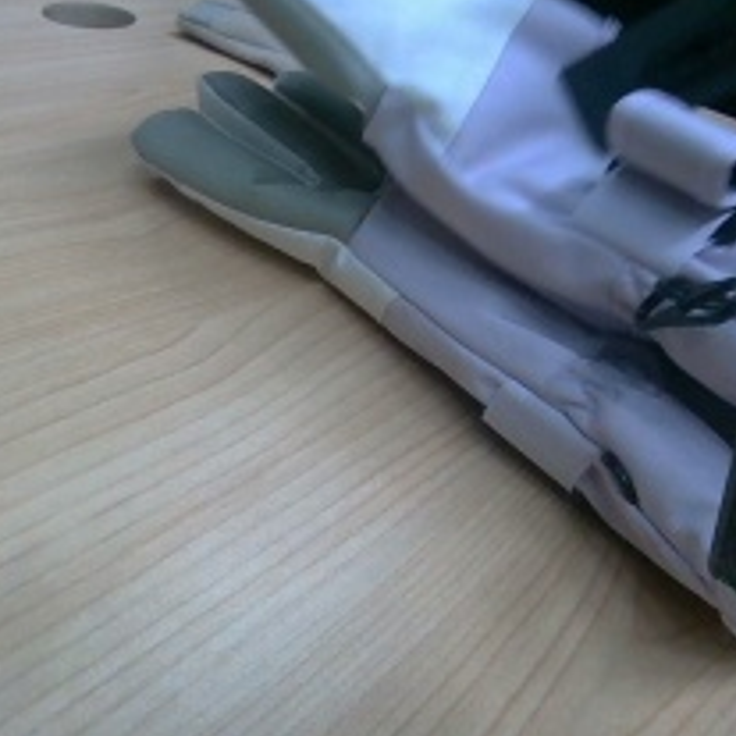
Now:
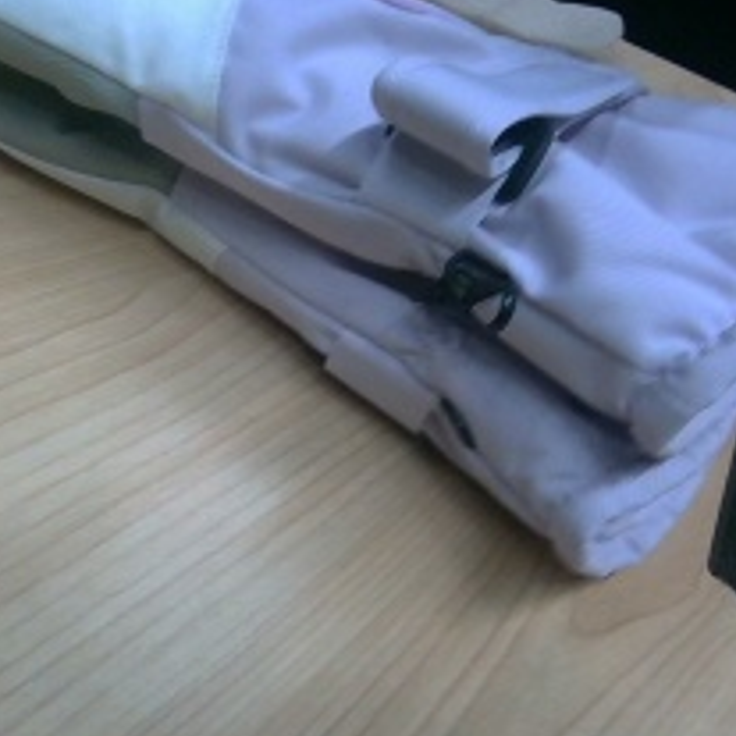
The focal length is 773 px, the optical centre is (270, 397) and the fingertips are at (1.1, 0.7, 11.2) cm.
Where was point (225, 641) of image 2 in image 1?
[290, 648]
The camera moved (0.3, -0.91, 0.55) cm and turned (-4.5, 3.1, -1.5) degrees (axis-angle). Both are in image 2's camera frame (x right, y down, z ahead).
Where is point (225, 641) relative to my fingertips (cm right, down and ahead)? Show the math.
Same point in image 1: (290, 648)
Lens distortion: small
Corrected for the turn = (290, 648) rotated by (4.5, -3.1, 1.5) degrees = (243, 582)
Shift in y = 582 - 641 = -59 px
Pixels from centre = 582 - 397 = 185 px
Depth = (focal length · move down - pixels from centre · move ahead) / shift = (773 · (-0.91) - 185 · 0.55) / (-59) = (-703.43 - 101.75) / (-59) = -805.18 / (-59) = 13.6 cm
Right of the camera = (x - centre x) · depth / focal length = (225 - 270) · 13.6 / 773 = -0.8 cm
Down from the camera = (y - centre y) · depth / focal length = (641 - 397) · 13.6 / 773 = 4.3 cm
Offset = (right, down, depth) - fingertips = (-0.8, 4.3, 13.6) - (1.1, 0.7, 11.2) = (-1.9, 3.6, 2.4) cm
Between the fingers? no
